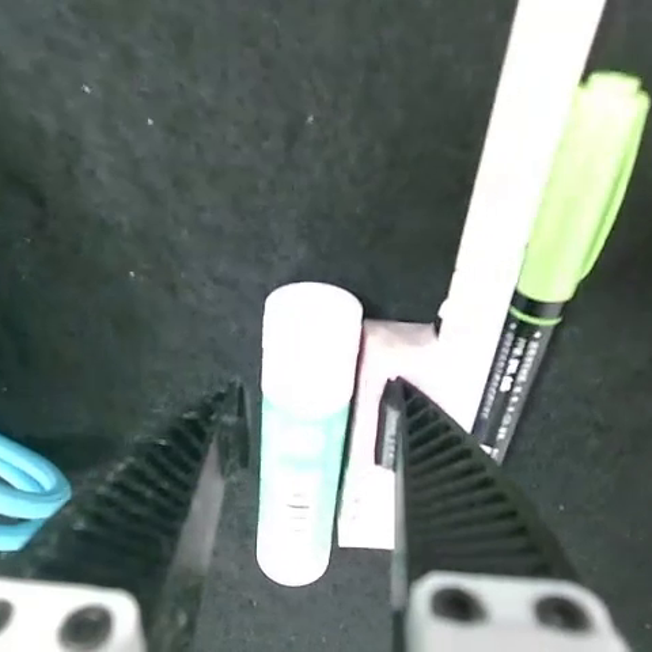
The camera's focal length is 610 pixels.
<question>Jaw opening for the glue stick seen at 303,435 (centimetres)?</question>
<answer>2.0 cm</answer>
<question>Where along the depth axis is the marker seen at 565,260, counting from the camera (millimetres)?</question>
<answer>118 mm</answer>
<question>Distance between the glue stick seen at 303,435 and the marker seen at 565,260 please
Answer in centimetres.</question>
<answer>6.5 cm</answer>
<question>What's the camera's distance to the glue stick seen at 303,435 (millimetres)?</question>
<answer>137 mm</answer>
